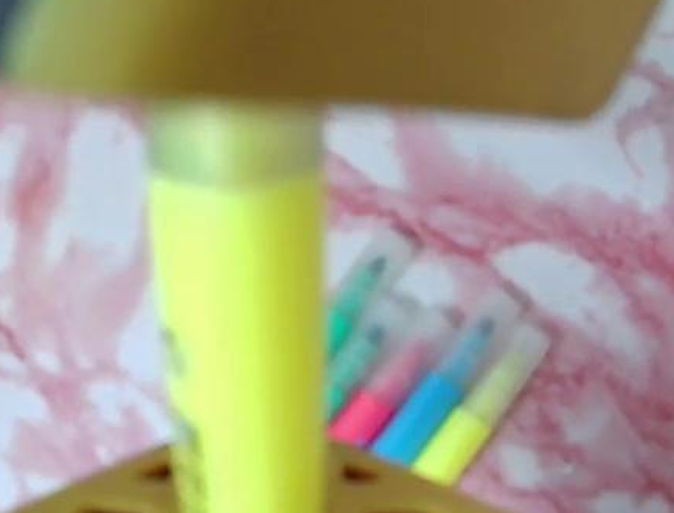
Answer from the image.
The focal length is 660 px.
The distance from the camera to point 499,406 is 20.7 cm.
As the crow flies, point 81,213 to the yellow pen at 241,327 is 25.5 cm.
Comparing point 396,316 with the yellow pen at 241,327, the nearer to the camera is the yellow pen at 241,327.
